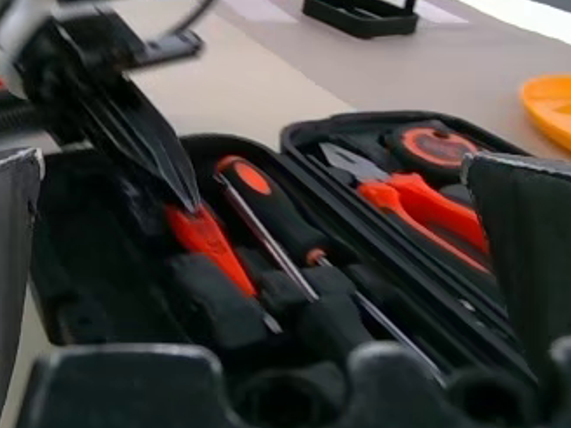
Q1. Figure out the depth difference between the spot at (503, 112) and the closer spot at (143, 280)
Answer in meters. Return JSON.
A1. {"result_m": 0.285}

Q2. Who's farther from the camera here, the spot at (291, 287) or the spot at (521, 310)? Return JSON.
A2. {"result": "spot at (291, 287)"}

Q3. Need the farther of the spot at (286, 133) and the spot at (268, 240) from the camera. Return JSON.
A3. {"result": "spot at (286, 133)"}

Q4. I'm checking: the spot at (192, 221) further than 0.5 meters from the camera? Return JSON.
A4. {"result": false}

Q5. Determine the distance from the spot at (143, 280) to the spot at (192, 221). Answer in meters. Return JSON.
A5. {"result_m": 0.033}

